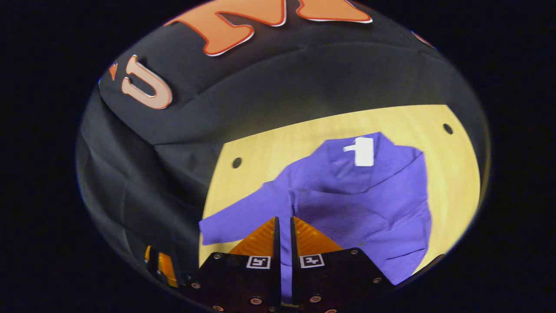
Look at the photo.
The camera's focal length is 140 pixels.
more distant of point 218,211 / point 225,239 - point 218,211
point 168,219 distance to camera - 647mm
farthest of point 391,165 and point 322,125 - point 322,125
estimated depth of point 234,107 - 376mm
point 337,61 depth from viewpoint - 211mm
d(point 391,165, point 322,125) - 263mm
